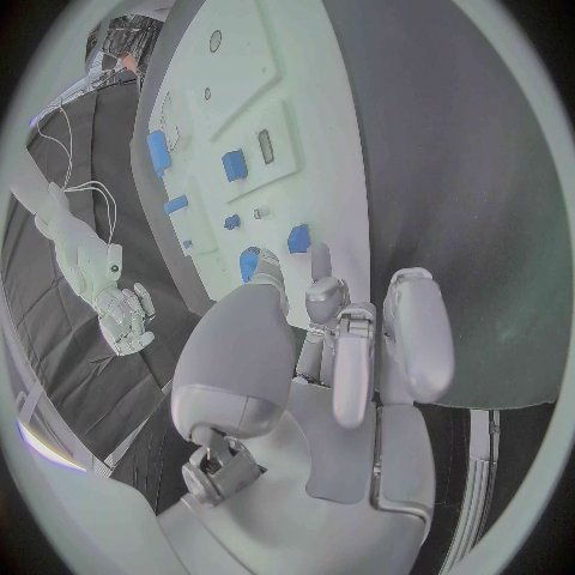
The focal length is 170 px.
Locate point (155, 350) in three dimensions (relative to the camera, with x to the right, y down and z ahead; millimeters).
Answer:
(-1049, 385, 970)

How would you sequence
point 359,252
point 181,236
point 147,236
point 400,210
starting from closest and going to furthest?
point 400,210 → point 359,252 → point 181,236 → point 147,236

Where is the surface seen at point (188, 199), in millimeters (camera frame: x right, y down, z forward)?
(-169, -119, 225)

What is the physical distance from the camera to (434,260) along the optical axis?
103 millimetres

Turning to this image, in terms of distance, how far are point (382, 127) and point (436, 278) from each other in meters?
0.106

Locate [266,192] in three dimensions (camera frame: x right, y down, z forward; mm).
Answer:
(-25, -81, 157)

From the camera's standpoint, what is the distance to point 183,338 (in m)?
1.175

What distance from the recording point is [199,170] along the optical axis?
0.640ft

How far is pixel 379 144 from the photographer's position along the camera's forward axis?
9.0 centimetres

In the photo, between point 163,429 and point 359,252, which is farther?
point 163,429

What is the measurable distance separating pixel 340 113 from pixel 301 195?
0.067 metres

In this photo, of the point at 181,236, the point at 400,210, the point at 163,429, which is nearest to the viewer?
the point at 400,210

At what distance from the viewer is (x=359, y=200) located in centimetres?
11.4

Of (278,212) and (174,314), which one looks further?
(174,314)

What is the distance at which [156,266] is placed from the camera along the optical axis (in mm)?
911

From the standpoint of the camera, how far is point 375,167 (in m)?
0.099

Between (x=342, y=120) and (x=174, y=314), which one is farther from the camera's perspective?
(x=174, y=314)

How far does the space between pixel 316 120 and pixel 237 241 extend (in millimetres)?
167

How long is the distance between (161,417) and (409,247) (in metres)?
1.341

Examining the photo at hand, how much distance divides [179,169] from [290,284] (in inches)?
10.31

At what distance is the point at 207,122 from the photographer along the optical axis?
14.0 centimetres

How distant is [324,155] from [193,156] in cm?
20.2

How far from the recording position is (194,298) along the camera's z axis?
20.74 inches
